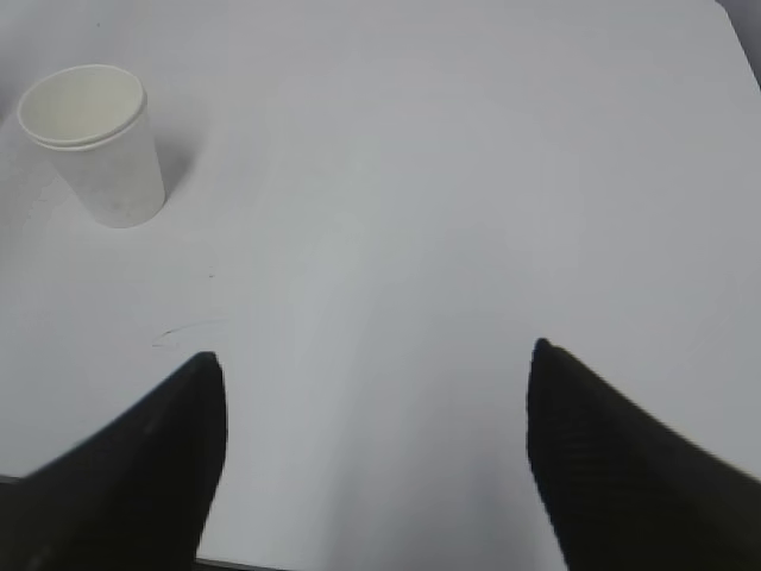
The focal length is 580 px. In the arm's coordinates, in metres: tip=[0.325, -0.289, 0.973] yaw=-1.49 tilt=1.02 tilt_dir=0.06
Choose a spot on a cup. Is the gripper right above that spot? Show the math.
Cup: pixel (83, 113)
Spot straight below the gripper: (358, 546)
Offset right in the image ≈ -0.182 m
Offset up in the image ≈ 0.257 m
Image right, in the arm's axes = (cos(yaw), sin(yaw)) = (cos(-1.49), sin(-1.49)) = (0.081, -0.997)
Image up, in the arm's axes = (-sin(yaw), cos(yaw)) = (0.997, 0.081)
Move = offset right × image right + offset up × image up = -0.182 × (0.081, -0.997) + 0.257 × (0.997, 0.081) = (0.241, 0.202) m
Goal = tip + move = (0.325, -0.289) + (0.241, 0.202) = (0.566, -0.087) m
Distance to move = √(0.241² + 0.202²) = 0.314 m
Lined up (within 0.02 m)? 0.314 ≥ 0.02, so no
